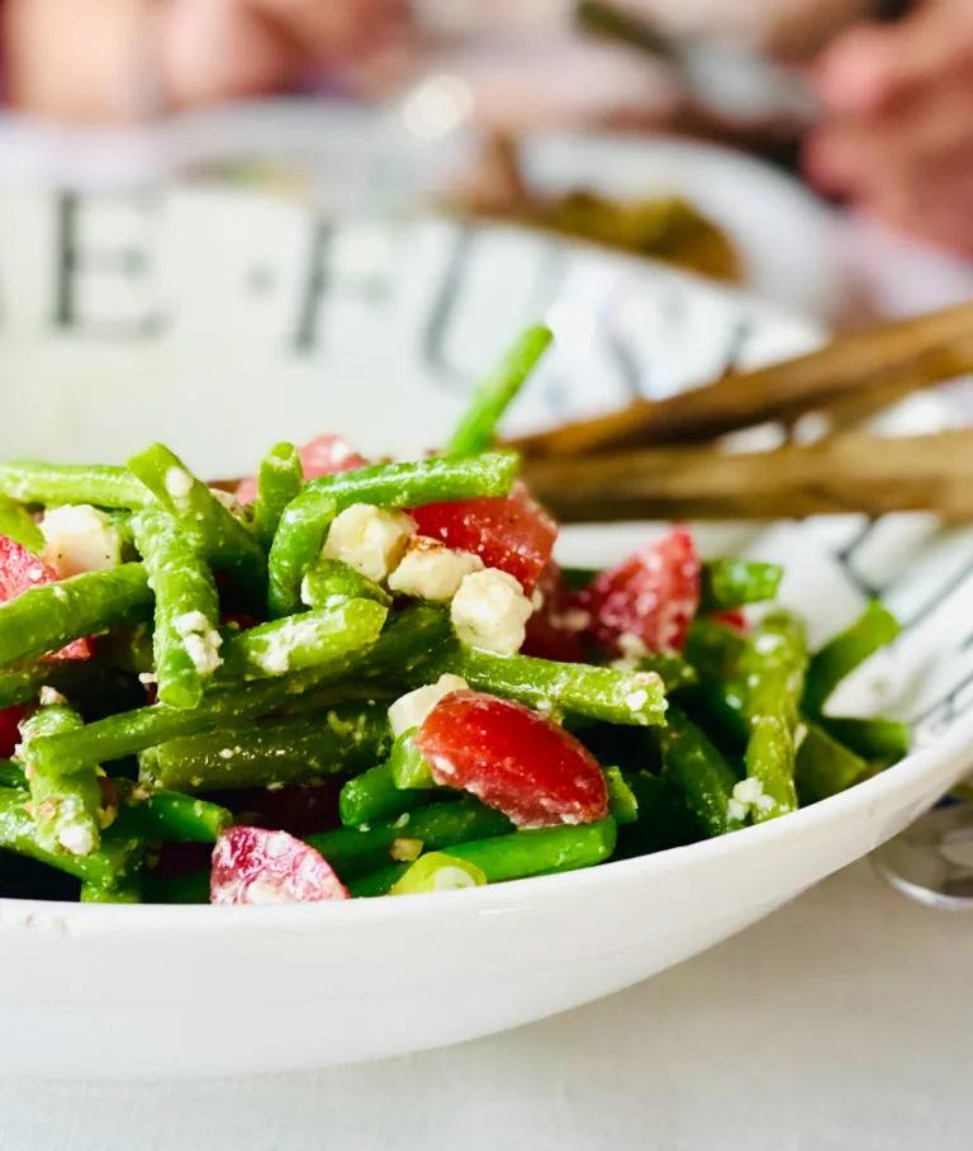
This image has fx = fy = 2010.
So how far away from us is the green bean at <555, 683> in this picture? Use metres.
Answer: 0.317m
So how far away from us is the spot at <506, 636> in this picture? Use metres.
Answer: 0.317m
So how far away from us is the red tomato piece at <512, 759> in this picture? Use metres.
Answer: 0.304m
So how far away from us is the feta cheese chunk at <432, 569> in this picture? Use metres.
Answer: 0.316m
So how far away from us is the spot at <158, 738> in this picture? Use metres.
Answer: 0.304m
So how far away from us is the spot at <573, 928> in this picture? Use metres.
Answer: 0.278m
